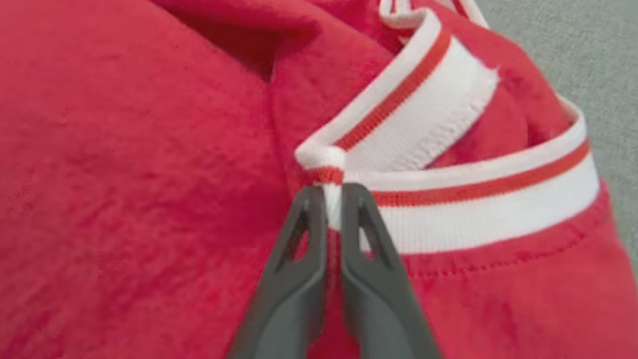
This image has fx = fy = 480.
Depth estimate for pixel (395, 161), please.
about 10.9 cm
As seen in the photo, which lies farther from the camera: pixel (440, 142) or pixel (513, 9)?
pixel (513, 9)
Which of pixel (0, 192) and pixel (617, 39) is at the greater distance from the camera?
pixel (617, 39)
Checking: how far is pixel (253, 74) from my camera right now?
about 12.3 cm
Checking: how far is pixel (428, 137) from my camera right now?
about 10.8 cm
